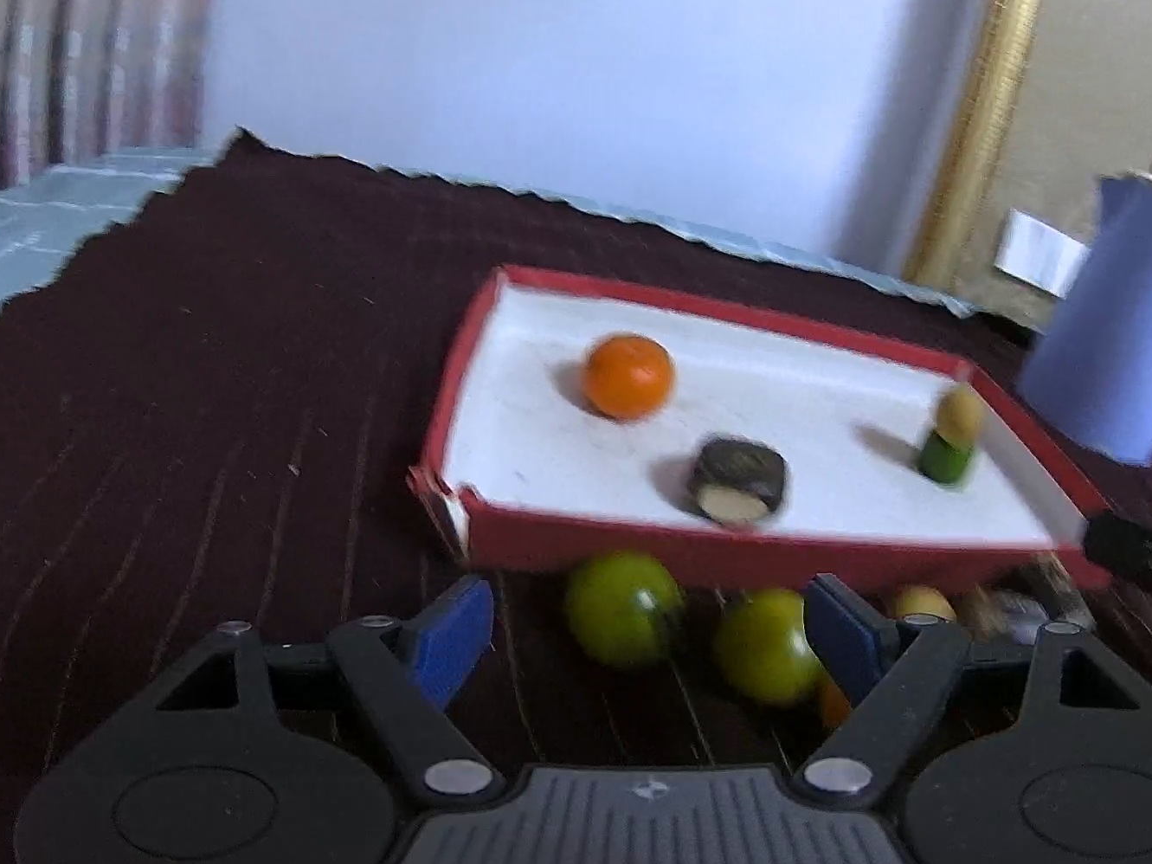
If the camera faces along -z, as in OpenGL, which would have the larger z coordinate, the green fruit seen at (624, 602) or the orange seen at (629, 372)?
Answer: The green fruit
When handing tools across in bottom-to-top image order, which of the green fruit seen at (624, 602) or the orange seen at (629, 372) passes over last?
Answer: The orange
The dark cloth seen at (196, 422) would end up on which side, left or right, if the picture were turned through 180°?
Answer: Right
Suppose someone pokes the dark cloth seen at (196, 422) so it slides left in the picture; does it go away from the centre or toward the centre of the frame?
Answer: Away from the centre
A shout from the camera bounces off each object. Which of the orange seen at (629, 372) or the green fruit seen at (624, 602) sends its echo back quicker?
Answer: The green fruit
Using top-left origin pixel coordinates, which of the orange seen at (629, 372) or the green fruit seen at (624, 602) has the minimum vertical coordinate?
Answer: The orange
